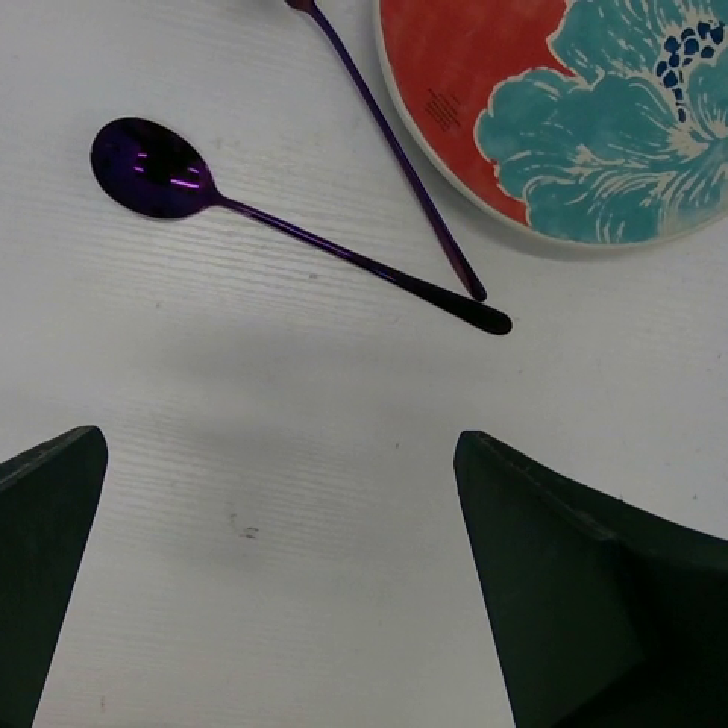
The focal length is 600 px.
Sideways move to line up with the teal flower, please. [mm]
Right: 174 mm.

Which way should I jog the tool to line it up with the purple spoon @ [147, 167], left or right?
Left.

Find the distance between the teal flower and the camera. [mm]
272 mm.

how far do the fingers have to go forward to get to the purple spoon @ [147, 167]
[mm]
143 mm.

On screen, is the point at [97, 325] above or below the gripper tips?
Above.

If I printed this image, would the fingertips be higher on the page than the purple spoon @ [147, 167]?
No.

